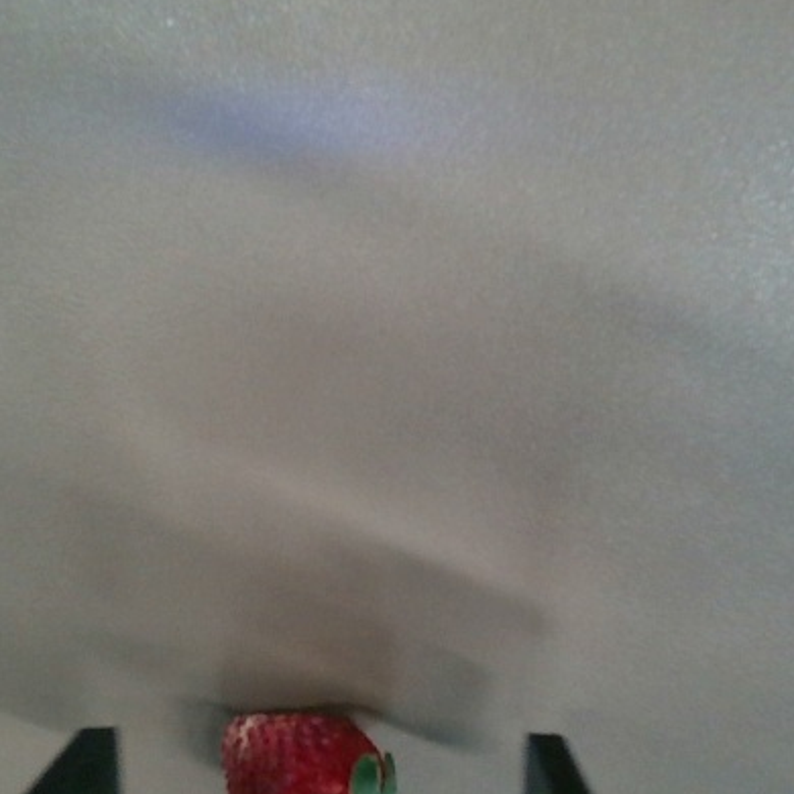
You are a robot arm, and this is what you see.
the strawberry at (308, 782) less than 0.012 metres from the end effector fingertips No
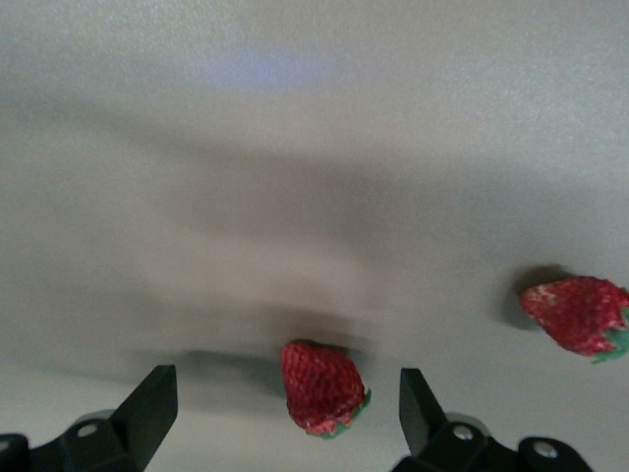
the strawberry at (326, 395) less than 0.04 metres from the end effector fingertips Yes
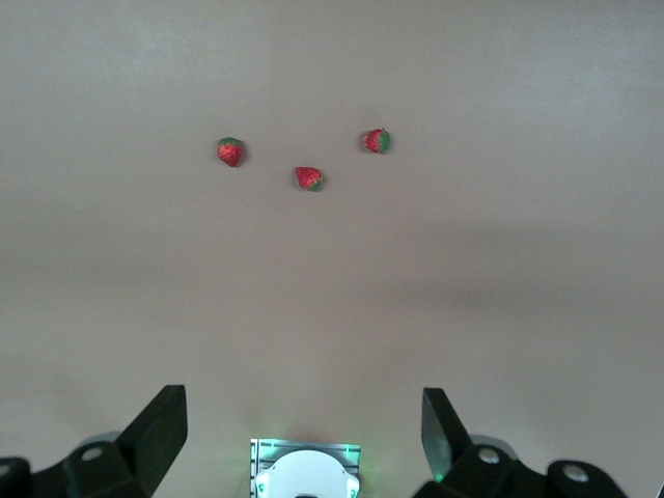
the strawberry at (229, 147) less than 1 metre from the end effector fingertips Yes
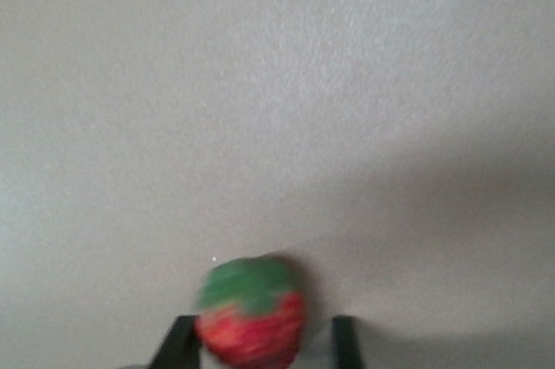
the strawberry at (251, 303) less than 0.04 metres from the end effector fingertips Yes
